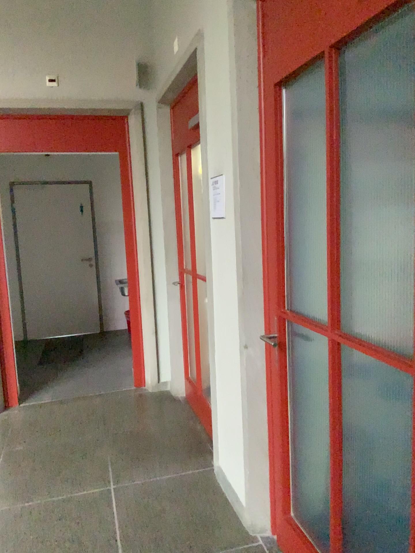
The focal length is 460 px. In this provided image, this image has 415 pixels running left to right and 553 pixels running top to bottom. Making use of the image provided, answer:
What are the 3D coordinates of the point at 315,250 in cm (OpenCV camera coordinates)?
(48, -9, 202)

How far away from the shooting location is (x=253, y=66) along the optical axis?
1.88 m

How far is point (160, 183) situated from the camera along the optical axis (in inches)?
151

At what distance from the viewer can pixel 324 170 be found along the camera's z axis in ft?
5.73

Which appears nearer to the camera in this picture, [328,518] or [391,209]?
[391,209]

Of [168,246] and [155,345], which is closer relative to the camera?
[168,246]

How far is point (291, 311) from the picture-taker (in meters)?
2.09

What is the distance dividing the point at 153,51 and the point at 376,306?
319cm

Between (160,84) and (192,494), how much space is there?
9.07 ft

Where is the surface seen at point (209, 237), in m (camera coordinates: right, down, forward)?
(0.02, -0.18, 2.55)

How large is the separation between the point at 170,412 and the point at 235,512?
1319 millimetres

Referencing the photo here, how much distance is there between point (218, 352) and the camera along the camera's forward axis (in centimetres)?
248

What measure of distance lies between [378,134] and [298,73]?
0.57m

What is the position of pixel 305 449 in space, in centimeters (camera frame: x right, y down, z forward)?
(47, 86, 221)

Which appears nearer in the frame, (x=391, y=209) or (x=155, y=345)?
(x=391, y=209)

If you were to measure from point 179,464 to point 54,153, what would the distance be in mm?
2603

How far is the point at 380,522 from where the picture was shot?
1346 mm

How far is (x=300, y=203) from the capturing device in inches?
80.4

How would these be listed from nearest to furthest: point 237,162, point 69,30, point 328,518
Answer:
point 328,518 < point 237,162 < point 69,30

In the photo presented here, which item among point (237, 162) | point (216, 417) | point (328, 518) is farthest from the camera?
point (216, 417)

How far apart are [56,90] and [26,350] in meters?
2.78

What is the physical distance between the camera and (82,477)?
2.67 meters

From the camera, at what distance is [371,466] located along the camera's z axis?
1.37 metres
